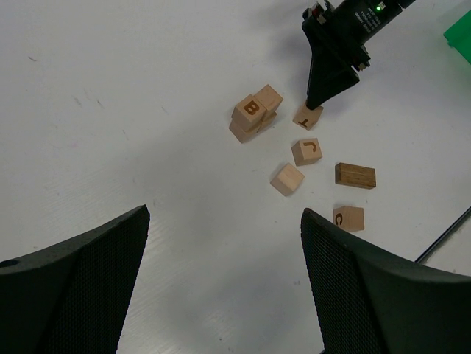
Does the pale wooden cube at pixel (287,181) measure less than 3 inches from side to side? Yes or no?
Yes.
